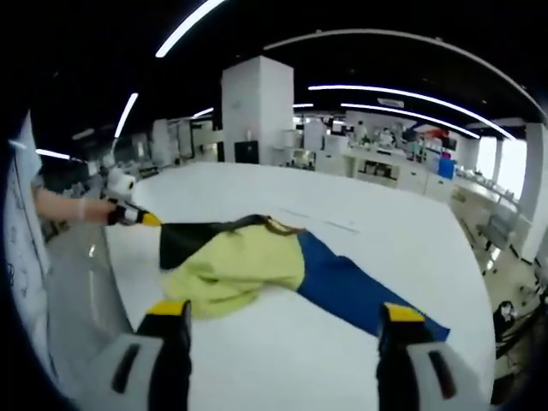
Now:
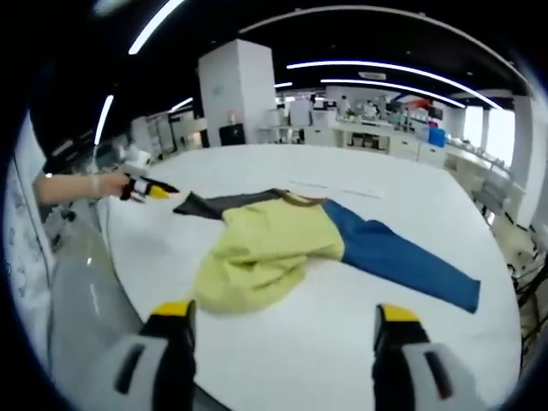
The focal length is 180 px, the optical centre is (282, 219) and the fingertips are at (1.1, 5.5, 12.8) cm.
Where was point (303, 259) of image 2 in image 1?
[259, 285]
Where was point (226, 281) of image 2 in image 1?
[189, 290]
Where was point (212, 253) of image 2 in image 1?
[185, 265]
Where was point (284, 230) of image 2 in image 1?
[253, 256]
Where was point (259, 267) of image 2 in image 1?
[219, 285]
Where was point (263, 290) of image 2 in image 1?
[215, 305]
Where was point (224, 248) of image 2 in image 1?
[195, 264]
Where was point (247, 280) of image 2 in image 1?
[206, 293]
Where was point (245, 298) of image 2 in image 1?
[199, 308]
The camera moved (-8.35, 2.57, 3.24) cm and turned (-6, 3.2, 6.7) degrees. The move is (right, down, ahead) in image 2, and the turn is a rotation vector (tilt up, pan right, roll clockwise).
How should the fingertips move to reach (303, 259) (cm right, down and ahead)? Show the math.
In image 1: (259, 285)
Lens distortion: small
Corrected for the turn = (259, 285) rotated by (6, -3.2, -6.7) degrees = (256, 267)
Disparity in x = 256 − 303 = -47 px
Pixels from centre = 256 − 282 = -26 px
Depth = (focal length × move right − pixels from centre × move ahead) ÷ disparity = (180 × (-8.35) − (-26) × 3.24) ÷ (-47) = (-1503 − (-84.24)) ÷ (-47) = -1418.76 ÷ (-47) = 30.2 cm
Right of the camera ≈ 3.6 cm
Down from the camera ≈ 7.0 cm
From the fingertips = (right, down, depth) − fingertips = (3.6, 7.0, 30.2) − (1.1, 5.5, 12.8) = (2.5, 1.5, 17.4) cm
Is that point where the fingertips would close? no
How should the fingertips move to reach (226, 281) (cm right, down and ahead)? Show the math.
In image 1: (189, 290)
Lens distortion: too large to triangulate
Depth by eye ≈ 24.1 cm
Right of the camera ≈ -8.1 cm
Down from the camera ≈ 9.0 cm
From the fingertips = (right, down, depth) − fingertips = (-8.1, 9.0, 24.1) − (1.1, 5.5, 12.8) = (-9.2, 3.5, 11.3) cm
Is that point where the fingertips would close? no
